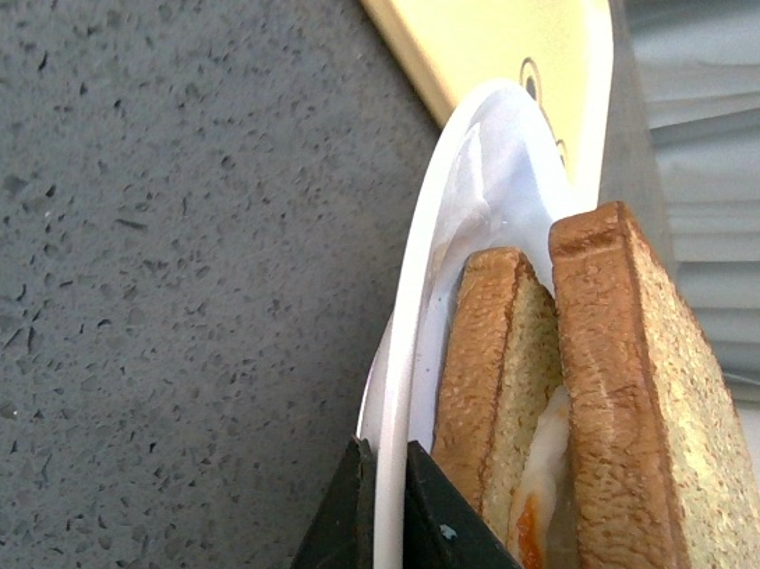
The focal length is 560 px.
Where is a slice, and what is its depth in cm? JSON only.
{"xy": [501, 377], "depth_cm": 12.5}
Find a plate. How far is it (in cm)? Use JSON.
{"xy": [494, 184], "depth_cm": 15.9}
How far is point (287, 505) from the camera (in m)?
0.134
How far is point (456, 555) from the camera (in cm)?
7.0
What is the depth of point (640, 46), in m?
0.540
